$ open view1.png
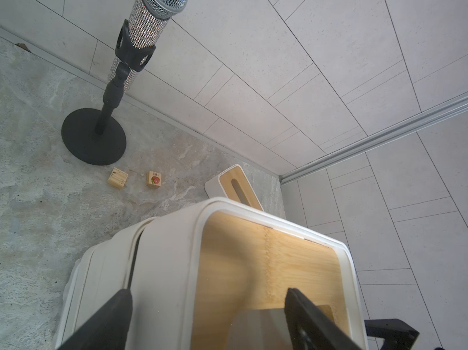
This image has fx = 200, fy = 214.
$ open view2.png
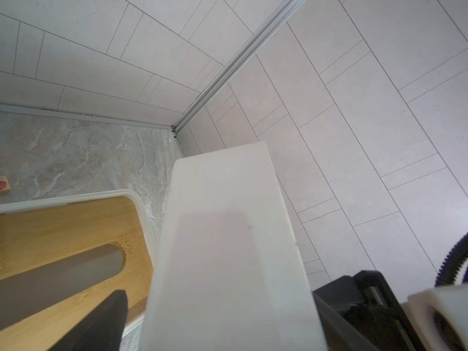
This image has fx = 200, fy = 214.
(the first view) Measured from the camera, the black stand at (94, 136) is 35cm away.
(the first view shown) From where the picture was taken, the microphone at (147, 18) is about 22cm away.
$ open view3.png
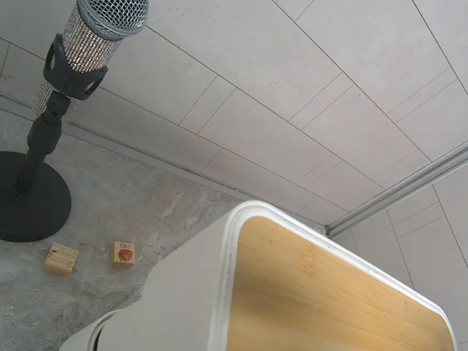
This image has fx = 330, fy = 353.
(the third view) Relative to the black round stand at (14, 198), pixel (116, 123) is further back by 16cm.
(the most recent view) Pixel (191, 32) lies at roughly 50cm from the camera.
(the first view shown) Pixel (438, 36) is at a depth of 46cm.
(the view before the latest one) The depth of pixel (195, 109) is 84cm.
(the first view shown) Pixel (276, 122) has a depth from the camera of 63cm.
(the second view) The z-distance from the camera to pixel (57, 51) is 40cm.
